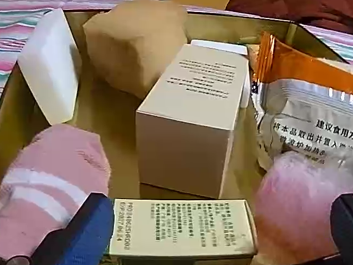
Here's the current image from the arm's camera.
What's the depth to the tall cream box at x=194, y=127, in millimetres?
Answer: 164 mm
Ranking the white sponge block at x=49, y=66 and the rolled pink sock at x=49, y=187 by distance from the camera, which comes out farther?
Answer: The white sponge block
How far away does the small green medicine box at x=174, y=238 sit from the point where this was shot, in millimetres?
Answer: 129 mm
